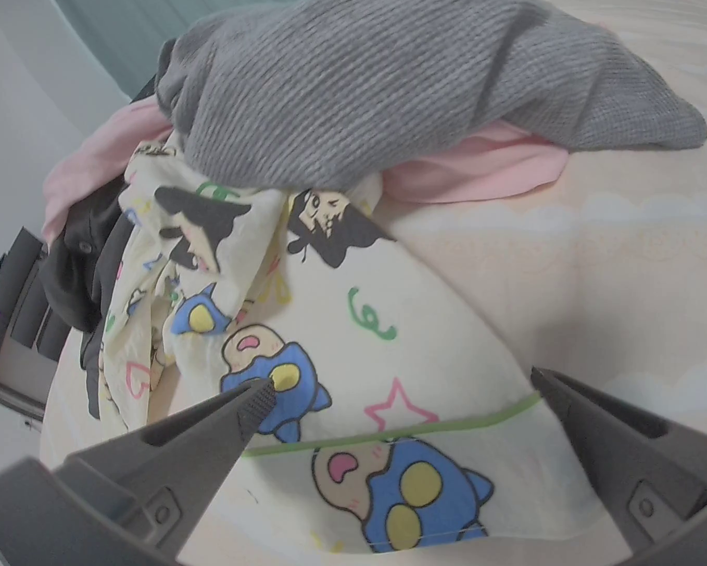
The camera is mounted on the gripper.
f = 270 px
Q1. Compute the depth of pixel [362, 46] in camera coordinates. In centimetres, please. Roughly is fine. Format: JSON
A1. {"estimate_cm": 6}

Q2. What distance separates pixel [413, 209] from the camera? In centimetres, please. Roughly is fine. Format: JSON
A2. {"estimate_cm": 13}

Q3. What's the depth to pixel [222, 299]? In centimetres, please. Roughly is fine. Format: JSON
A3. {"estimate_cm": 10}

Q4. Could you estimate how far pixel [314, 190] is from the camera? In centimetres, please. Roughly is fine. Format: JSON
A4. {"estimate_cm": 9}

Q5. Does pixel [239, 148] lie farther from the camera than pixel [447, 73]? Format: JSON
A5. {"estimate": true}

